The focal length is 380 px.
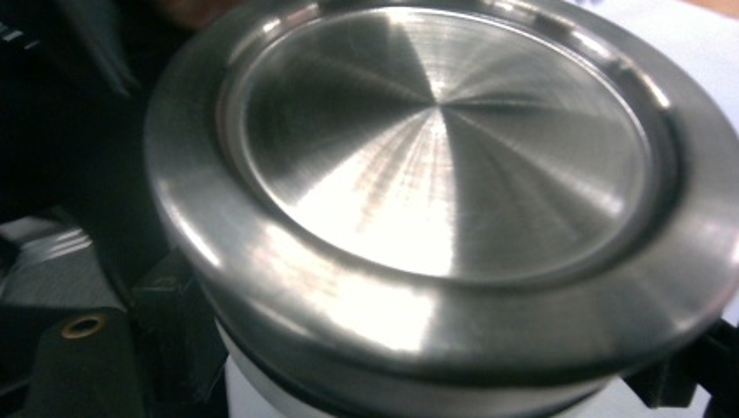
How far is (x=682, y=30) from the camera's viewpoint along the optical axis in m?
0.364

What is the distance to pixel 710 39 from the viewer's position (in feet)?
1.144

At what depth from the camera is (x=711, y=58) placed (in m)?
0.328

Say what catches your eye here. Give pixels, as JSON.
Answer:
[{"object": "brushed lid", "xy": [445, 148]}]
